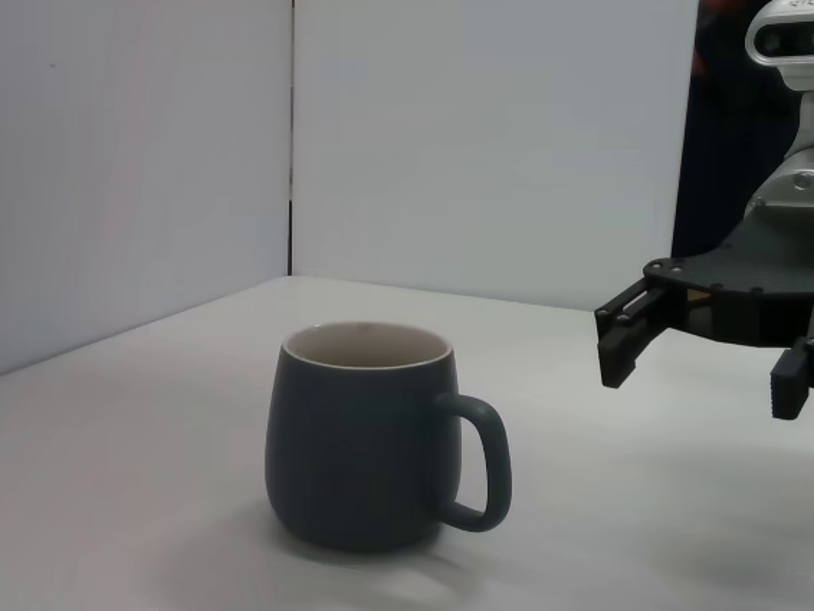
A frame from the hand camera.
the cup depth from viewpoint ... 37.6 centimetres
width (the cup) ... 11.0 centimetres
